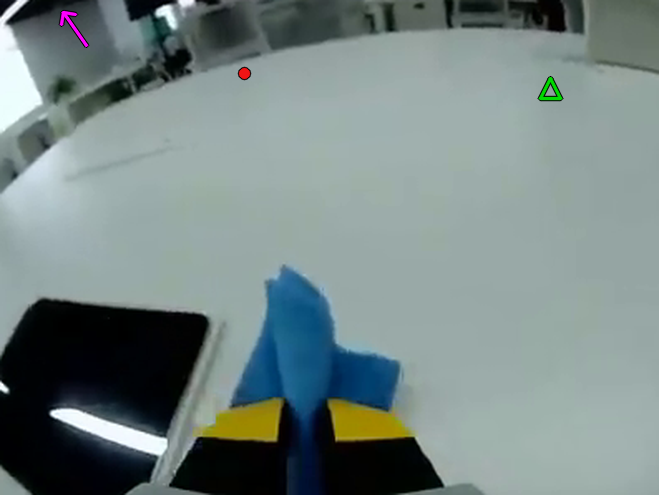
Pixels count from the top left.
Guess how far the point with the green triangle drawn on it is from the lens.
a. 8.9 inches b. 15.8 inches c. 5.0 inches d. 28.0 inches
b
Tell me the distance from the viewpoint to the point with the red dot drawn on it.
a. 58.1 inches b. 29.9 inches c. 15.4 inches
b
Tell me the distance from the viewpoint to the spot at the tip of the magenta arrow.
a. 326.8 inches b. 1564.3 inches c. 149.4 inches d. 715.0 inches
c
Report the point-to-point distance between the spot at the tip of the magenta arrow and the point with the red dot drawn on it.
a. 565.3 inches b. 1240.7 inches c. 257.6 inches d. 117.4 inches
c
